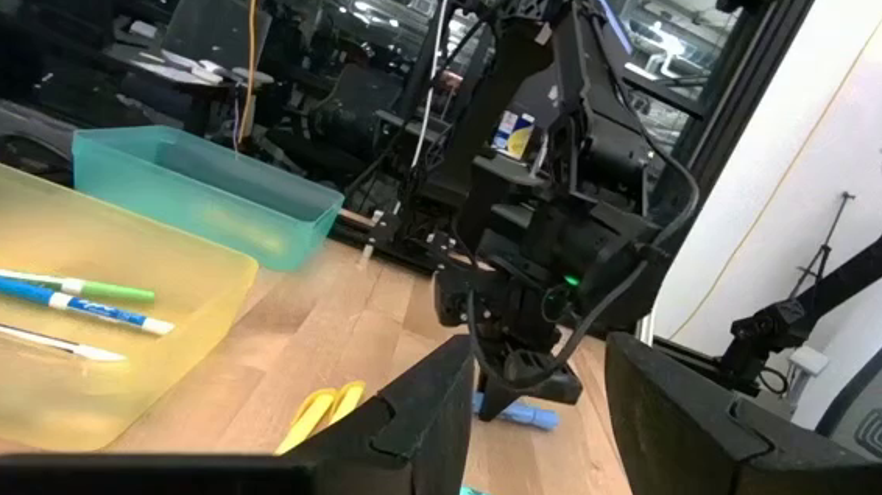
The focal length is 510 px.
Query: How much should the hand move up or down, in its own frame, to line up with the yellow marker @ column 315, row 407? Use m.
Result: 0.165 m down
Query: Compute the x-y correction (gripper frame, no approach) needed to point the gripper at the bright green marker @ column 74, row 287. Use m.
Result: 0.331 m to the left and 0.085 m down
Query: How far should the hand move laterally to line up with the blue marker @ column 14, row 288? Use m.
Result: 0.346 m to the left
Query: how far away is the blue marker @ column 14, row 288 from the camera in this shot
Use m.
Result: 0.348 m
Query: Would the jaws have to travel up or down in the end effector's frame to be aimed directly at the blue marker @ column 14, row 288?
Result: down
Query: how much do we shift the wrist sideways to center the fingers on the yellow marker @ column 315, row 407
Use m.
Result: 0.143 m to the left
